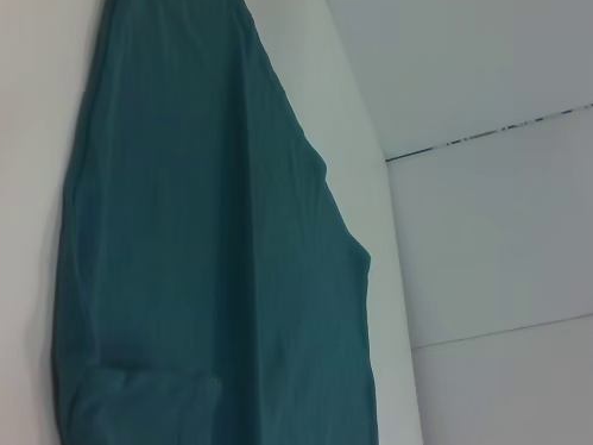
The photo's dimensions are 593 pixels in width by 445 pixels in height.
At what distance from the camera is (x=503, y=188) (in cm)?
124.9

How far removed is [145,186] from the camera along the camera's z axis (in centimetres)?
35.9

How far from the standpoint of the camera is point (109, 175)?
1.068ft

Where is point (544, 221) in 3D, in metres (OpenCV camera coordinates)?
(0.400, -0.001, 1.185)

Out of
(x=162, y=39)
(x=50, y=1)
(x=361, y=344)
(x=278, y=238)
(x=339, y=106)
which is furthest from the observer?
(x=339, y=106)

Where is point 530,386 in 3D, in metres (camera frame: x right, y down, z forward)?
(0.332, 0.233, 1.043)

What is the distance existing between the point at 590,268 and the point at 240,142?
0.784 meters

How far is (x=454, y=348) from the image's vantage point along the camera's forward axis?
1.115m

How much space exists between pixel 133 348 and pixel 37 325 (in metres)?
0.061

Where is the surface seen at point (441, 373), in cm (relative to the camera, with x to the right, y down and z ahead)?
(21.8, 22.7, 110.0)

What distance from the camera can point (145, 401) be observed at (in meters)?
0.284

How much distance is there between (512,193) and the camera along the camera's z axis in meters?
1.238

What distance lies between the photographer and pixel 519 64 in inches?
47.73

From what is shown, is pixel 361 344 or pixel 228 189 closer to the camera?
pixel 228 189

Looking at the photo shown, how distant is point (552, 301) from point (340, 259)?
0.489m

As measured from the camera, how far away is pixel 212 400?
333mm

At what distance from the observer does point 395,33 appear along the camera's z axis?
1.166 m

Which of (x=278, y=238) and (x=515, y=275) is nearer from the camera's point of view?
(x=278, y=238)

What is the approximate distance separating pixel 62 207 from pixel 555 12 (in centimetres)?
103.1

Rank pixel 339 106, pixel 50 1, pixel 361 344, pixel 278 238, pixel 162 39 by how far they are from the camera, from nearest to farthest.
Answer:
pixel 50 1 → pixel 162 39 → pixel 278 238 → pixel 361 344 → pixel 339 106

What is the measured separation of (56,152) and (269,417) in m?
0.219

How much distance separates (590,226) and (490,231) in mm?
150
